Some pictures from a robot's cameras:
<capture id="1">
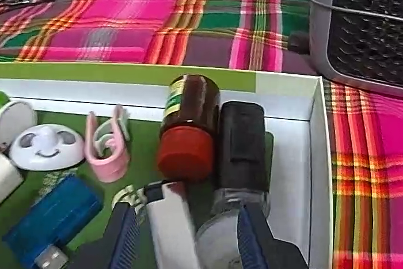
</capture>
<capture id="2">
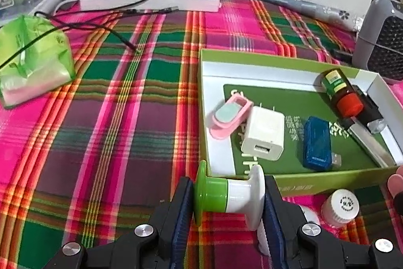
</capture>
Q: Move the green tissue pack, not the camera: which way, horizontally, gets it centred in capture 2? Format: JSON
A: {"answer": "right"}
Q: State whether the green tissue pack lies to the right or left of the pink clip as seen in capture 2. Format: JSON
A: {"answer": "left"}
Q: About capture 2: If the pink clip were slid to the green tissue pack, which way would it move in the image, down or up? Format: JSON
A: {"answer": "up"}
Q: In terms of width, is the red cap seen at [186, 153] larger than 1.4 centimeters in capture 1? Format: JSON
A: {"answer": true}
